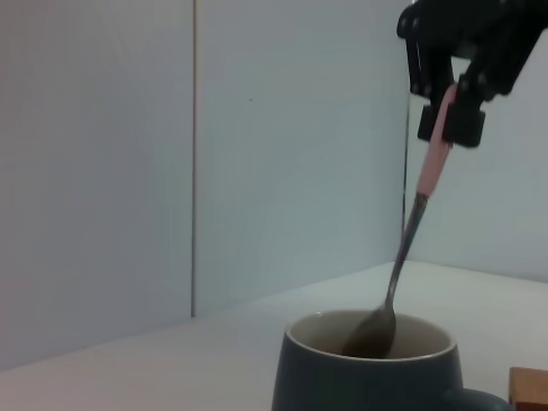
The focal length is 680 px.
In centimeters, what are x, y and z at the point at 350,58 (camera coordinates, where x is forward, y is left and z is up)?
(83.1, -9.4, 17.9)

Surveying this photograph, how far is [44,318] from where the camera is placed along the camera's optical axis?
0.539m

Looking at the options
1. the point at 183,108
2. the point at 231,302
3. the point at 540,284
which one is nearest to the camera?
the point at 183,108

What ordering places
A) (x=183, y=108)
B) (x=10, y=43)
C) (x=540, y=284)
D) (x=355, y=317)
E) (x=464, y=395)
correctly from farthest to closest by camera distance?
(x=540, y=284) → (x=183, y=108) → (x=10, y=43) → (x=355, y=317) → (x=464, y=395)

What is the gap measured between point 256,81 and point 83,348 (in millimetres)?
309

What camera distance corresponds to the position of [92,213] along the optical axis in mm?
561

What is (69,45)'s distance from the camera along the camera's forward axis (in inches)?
20.67

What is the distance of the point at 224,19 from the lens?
0.652 m

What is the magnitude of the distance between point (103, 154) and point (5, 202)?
91 millimetres

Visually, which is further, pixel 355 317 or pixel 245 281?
pixel 245 281

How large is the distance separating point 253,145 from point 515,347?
31.7 cm

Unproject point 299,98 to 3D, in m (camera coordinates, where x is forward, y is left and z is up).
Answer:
(0.760, -0.028, 0.120)

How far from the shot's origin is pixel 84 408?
0.458 meters

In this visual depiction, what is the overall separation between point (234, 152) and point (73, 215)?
0.191 metres

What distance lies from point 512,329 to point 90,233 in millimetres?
399

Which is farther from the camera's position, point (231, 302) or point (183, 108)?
point (231, 302)

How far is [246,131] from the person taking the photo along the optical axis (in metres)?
0.695

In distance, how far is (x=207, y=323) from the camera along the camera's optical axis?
65.2 centimetres

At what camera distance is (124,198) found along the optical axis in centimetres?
58.2

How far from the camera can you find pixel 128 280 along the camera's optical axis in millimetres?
599

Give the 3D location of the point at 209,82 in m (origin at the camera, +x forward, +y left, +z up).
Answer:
(0.645, 0.061, 0.116)

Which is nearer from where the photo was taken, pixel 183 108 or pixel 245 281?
pixel 183 108

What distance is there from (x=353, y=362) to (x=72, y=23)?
36.7 centimetres
